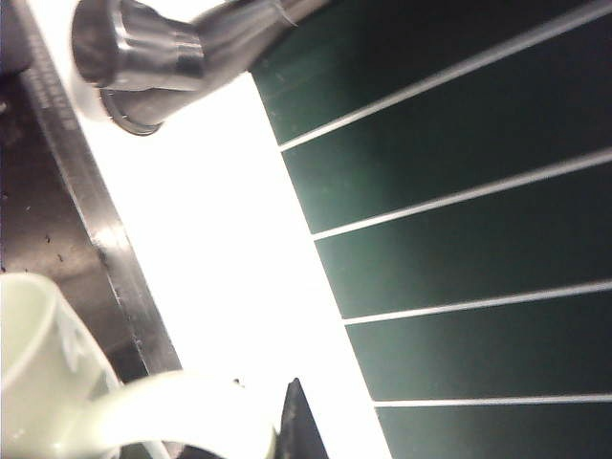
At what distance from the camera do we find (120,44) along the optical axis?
0.215 meters

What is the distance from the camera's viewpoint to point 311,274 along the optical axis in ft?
1.191

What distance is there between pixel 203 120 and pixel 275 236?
0.383 ft

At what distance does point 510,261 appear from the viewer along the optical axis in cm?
29.5

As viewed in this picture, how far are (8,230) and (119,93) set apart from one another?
0.374 feet

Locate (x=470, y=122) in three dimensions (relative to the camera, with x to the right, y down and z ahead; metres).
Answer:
(0.102, -0.067, 0.279)

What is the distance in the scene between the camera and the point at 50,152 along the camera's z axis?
0.826 ft

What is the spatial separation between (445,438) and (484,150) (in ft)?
0.777

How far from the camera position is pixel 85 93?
0.286m

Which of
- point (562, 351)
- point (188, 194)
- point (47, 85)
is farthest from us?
point (188, 194)

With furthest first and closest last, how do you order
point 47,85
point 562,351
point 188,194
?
point 188,194
point 562,351
point 47,85

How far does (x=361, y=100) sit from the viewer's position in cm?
31.6

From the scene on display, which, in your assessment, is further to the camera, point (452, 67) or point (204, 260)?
point (204, 260)

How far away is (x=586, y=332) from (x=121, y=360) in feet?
0.972

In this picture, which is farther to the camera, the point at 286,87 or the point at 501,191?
the point at 286,87

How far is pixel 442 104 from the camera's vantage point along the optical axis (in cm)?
28.6

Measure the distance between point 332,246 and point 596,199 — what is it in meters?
0.184

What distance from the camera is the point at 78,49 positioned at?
0.218m

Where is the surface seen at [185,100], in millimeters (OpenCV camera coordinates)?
(-84, -85, 291)

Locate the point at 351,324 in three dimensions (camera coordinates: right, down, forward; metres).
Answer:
(0.034, 0.082, 0.371)

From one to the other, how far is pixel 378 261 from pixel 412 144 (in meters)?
0.094

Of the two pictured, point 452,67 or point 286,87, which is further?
point 286,87

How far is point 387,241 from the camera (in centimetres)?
33.2
